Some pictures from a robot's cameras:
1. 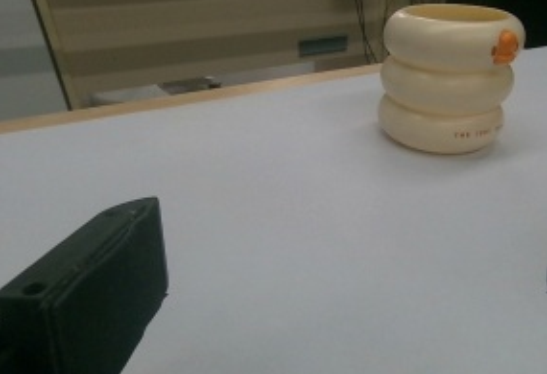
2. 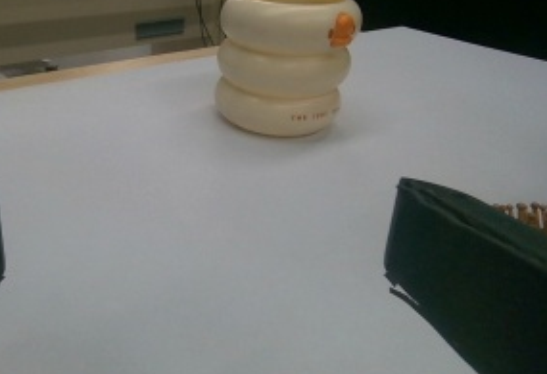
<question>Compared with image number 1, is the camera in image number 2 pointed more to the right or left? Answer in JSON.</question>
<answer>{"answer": "right"}</answer>
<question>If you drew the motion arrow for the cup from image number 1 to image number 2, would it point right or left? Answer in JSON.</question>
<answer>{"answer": "left"}</answer>
